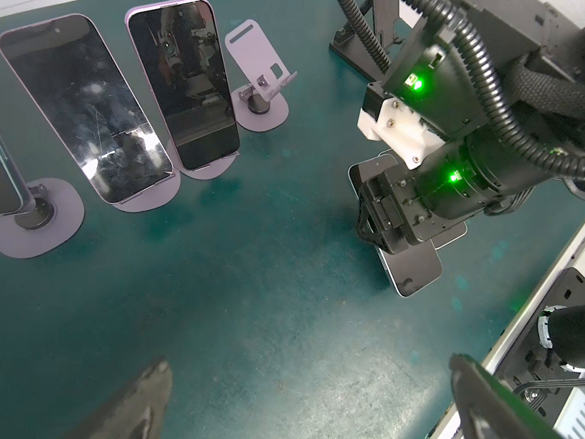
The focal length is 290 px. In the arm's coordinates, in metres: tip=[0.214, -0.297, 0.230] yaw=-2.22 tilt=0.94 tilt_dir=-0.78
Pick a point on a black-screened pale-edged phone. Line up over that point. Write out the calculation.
Black-screened pale-edged phone: at (173, 29)
Spot straight below the gripper: (264, 368)
Gap right in the image ≈ -0.100 m
Gap up in the image ≈ 0.237 m
Image right, in the arm's axes = (cos(yaw), sin(yaw)) = (cos(-2.22), sin(-2.22)) = (-0.605, -0.797)
Image up, in the arm's axes = (-sin(yaw), cos(yaw)) = (0.797, -0.605)
Move = gap right * image right + gap up * image up = -0.100 * (-0.605, -0.797) + 0.237 * (0.797, -0.605) = (0.249, -0.064) m
Goal = tip + move = (0.214, -0.297) + (0.249, -0.064) = (0.463, -0.361) m
Distance to move = sqrt(0.249^2 + (-0.064)^2) = 0.257 m
Lined up already (within 0.02 m)? 0.257 >= 0.02, so no
